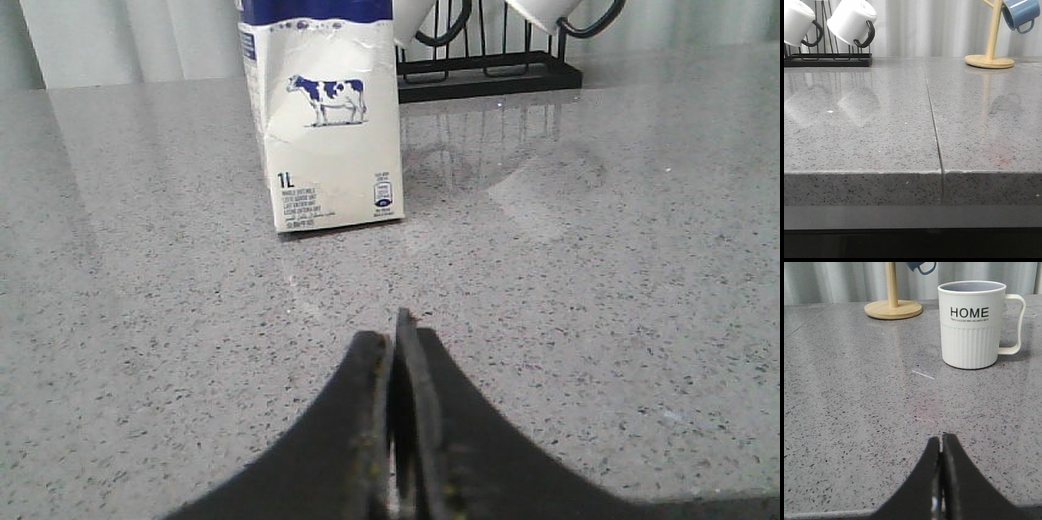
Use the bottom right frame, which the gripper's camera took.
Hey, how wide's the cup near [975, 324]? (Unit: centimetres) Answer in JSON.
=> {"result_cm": 10.2}
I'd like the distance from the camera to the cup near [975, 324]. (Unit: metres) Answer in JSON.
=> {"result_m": 0.318}
